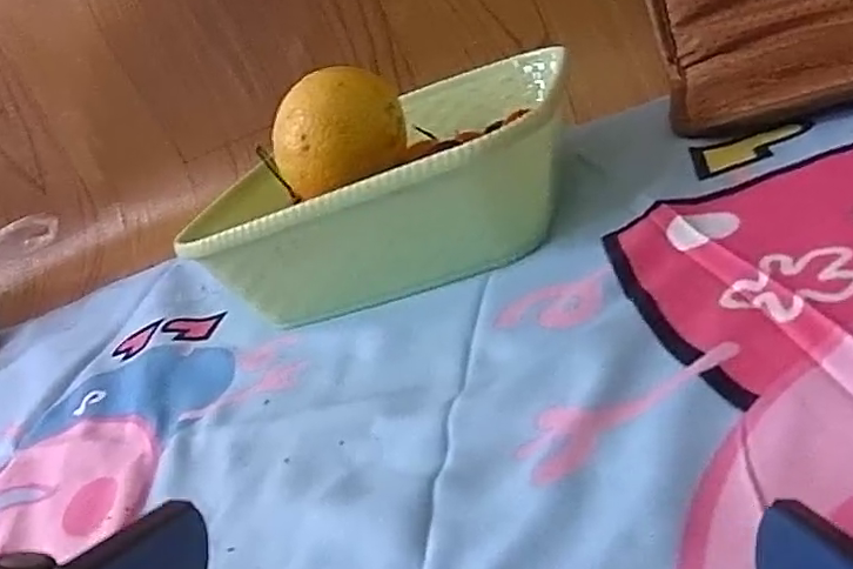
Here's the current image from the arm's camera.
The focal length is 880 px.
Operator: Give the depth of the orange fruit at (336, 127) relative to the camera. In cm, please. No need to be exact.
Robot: about 38 cm
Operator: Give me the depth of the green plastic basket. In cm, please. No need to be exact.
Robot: about 33 cm
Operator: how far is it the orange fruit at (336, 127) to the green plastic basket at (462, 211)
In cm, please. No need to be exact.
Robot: about 9 cm
